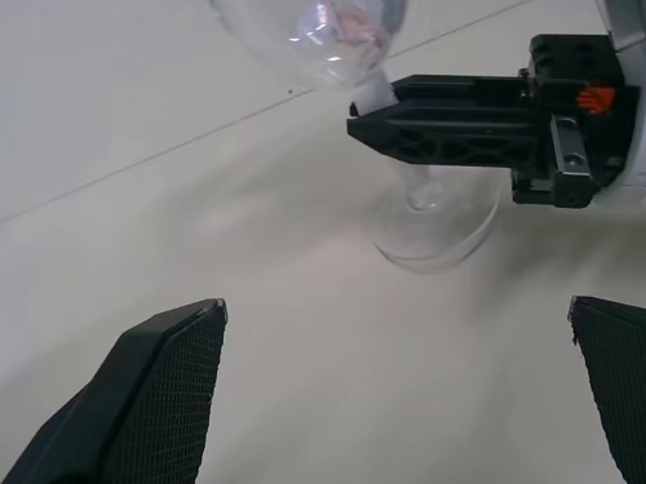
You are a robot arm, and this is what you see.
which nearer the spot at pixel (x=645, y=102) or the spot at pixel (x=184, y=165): The spot at pixel (x=645, y=102)
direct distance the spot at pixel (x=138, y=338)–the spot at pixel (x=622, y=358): 0.08 metres
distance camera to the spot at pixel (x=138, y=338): 0.08 metres
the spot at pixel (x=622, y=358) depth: 0.08 metres
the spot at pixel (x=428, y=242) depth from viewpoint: 0.24 metres
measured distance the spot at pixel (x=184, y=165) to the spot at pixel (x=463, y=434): 0.22 metres
